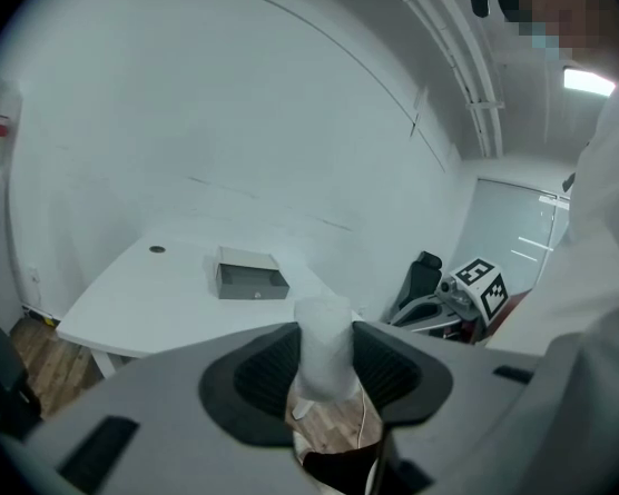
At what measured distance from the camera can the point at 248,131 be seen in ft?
2.00

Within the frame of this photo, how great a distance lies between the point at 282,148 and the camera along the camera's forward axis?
2.286 ft

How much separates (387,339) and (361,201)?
1034 mm

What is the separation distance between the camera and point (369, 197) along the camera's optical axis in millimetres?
1021

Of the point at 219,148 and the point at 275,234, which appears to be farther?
the point at 275,234

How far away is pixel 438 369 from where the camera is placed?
0.135 feet

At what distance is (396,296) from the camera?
1.69 meters

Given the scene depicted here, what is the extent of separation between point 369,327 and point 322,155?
87.5 cm

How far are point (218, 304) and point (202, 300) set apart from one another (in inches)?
1.72

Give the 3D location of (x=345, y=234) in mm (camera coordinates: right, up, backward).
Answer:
(228, 85, -1038)

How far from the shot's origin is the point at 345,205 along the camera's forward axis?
962mm

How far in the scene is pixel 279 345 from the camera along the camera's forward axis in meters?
0.08

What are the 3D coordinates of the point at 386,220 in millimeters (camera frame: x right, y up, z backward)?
(583, 202, -1176)

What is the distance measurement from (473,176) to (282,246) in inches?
93.16

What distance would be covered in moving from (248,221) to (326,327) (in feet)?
2.42

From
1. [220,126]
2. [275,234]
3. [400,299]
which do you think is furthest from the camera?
[400,299]

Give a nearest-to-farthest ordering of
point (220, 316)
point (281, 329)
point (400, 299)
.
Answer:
1. point (281, 329)
2. point (220, 316)
3. point (400, 299)

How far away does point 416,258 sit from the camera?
1.62 metres

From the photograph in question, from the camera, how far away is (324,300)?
0.10 metres

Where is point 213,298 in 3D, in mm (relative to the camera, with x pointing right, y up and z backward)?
(-260, -138, -415)

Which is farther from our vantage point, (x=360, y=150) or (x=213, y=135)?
(x=360, y=150)

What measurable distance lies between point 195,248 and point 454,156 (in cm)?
254.9

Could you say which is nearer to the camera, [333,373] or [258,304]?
[333,373]
